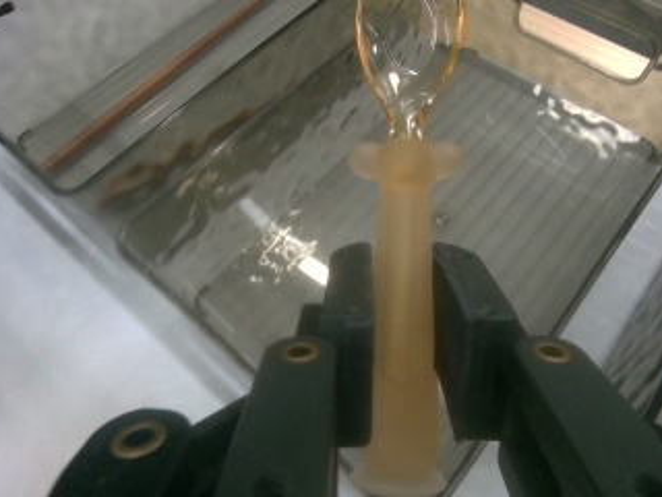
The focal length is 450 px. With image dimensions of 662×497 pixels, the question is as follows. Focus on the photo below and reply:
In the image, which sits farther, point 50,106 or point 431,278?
point 50,106

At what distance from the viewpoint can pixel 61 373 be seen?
9.50 inches

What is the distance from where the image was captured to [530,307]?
22.9 cm

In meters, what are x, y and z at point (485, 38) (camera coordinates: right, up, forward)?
(0.105, 0.143, 0.299)

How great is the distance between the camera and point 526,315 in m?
0.227

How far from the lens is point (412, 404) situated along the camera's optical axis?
0.080 metres

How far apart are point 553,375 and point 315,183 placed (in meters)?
0.224

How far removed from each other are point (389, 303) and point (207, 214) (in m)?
0.155

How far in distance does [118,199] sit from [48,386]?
10.7 centimetres

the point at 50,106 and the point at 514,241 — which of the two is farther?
the point at 50,106

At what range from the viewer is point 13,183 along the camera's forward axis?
30.1cm

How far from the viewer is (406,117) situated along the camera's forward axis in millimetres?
94

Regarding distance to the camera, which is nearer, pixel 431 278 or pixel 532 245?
pixel 431 278

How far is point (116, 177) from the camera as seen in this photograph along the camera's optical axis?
20.5cm

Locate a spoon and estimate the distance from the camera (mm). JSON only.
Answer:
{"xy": [406, 206], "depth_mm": 84}

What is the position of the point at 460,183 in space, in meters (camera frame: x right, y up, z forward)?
(0.078, 0.039, 0.266)

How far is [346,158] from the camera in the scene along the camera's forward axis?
0.283 meters

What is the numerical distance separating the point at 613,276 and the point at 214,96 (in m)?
0.228
